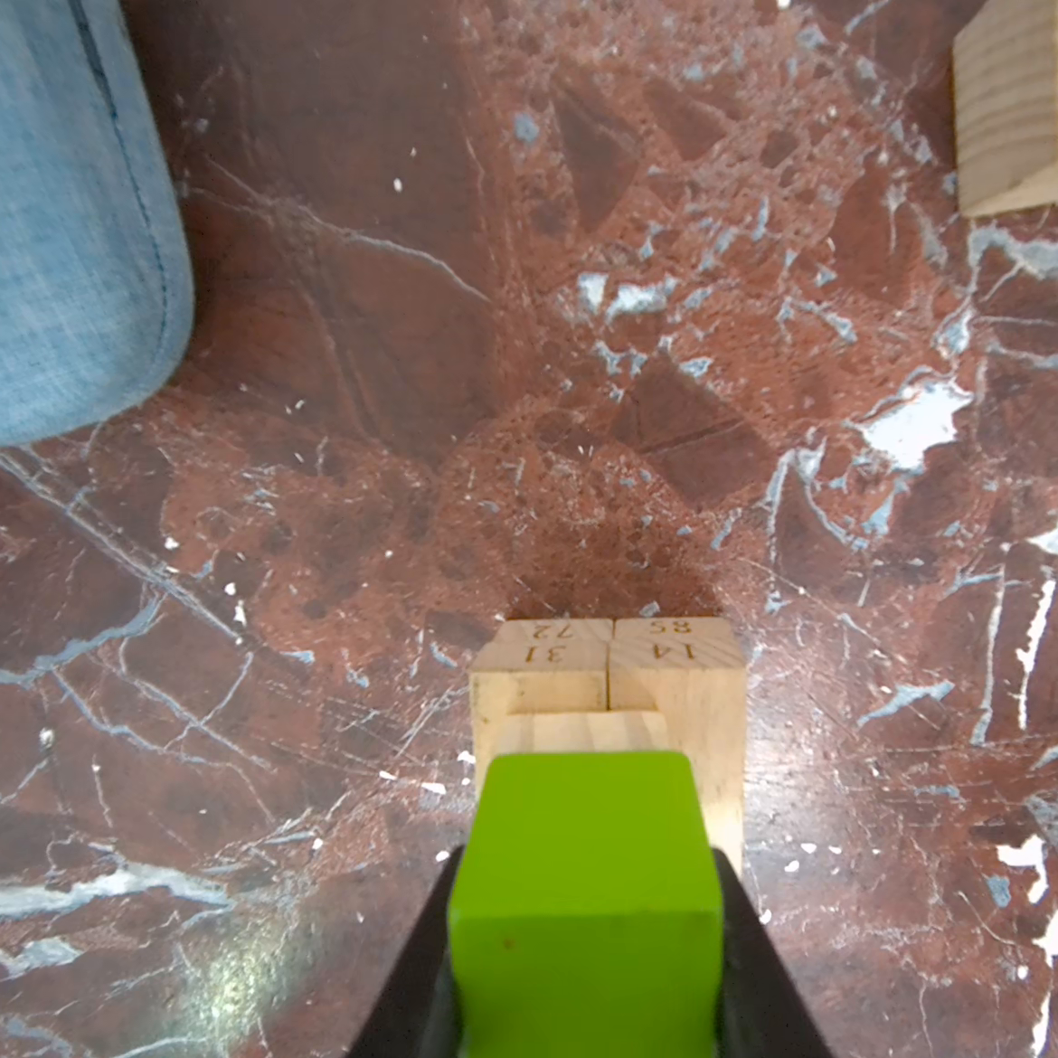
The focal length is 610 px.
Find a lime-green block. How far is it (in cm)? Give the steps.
Location: (588, 902)
Edge pixels: (448, 918), (722, 918)
Span in pixels = 722 - 448 = 274 px
Real span: about 3.0 cm
Depth = focal length * real span / span in pixels = 610 * 3.0 / 274 = 6.7 cm
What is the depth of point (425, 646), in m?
0.139
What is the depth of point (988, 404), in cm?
12.5
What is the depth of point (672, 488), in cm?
13.1
